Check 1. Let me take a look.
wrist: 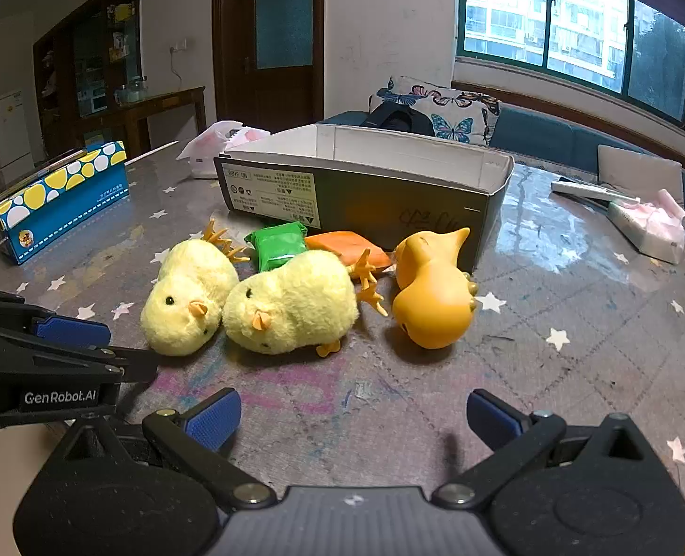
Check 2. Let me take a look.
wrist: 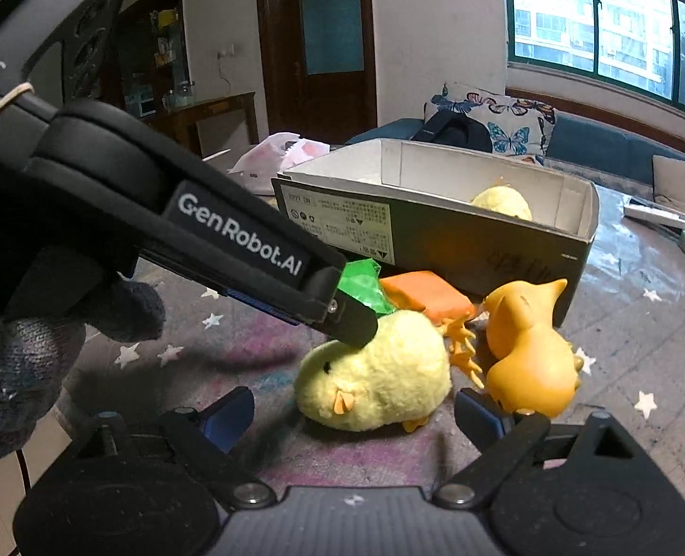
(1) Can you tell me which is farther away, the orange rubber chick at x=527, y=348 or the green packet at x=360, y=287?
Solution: green packet
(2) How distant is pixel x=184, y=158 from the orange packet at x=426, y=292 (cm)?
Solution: 18
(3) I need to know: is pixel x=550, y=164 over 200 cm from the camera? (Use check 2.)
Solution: no
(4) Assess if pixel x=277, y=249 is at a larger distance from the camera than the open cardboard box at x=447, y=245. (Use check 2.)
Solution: no
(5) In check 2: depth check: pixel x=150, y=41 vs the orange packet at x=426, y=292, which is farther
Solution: pixel x=150, y=41
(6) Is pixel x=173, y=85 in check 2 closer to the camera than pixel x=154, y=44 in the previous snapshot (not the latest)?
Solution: no
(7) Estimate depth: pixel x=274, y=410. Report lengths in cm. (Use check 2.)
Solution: 18
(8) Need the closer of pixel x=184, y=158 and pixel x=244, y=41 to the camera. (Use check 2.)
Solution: pixel x=184, y=158
